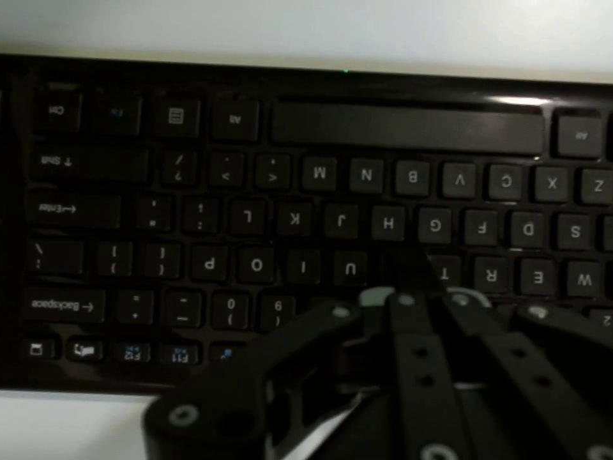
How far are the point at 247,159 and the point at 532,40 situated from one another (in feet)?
0.444

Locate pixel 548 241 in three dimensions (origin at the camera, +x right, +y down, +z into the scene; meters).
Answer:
(0.098, 0.005, 0.188)

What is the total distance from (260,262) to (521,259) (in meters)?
0.105

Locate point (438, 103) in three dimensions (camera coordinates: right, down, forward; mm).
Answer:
(54, -52, 190)

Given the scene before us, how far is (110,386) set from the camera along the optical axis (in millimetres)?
189

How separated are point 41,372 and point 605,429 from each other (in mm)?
194

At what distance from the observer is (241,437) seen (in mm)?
87

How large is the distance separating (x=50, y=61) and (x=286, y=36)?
9.8 centimetres

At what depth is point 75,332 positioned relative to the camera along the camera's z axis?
0.623 feet

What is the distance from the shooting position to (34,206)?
190 millimetres

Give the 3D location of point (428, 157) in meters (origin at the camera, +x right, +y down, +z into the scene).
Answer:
(0.050, -0.030, 0.190)

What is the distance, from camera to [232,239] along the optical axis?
190 mm

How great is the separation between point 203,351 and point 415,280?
9.4 centimetres

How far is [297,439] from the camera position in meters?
0.109

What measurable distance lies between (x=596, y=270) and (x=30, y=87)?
0.239m

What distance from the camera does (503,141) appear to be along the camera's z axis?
18.7cm

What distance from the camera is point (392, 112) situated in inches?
7.42

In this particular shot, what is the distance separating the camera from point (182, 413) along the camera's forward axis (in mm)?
86
